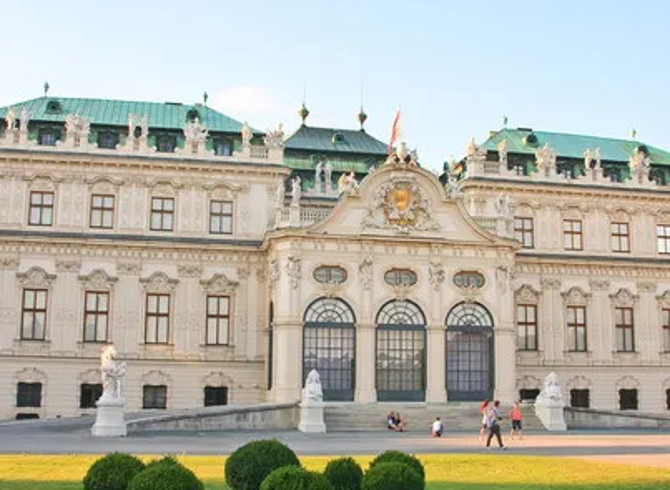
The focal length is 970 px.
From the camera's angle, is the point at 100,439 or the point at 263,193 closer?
the point at 100,439

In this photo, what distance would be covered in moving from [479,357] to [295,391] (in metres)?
10.3

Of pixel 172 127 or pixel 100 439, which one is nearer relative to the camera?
pixel 100 439

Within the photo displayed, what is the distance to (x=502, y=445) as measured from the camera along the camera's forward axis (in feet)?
109

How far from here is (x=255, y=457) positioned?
17.6m

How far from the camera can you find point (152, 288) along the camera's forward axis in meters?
52.7

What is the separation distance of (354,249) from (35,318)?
17240 mm

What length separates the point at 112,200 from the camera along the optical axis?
175 ft

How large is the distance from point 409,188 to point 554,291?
12.5 metres

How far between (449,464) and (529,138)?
1556 inches

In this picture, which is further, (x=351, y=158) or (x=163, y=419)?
(x=351, y=158)

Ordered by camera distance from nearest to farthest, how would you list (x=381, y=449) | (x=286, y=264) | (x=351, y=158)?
(x=381, y=449), (x=286, y=264), (x=351, y=158)

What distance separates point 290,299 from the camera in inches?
1918

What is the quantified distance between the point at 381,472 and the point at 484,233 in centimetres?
3556

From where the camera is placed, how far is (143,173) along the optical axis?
175 feet

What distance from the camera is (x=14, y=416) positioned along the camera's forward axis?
50.1m

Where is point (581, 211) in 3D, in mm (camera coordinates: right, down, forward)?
(15026, -2028, 58567)

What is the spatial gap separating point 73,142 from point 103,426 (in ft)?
68.8

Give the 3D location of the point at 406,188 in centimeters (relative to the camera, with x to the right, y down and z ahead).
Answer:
(377, -298, 5080)

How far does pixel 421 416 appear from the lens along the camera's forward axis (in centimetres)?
4623

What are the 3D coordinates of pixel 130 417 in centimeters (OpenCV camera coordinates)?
(-926, 784, 4430)

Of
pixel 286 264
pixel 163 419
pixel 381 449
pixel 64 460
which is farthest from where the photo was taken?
pixel 286 264

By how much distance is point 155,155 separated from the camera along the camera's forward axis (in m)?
53.6
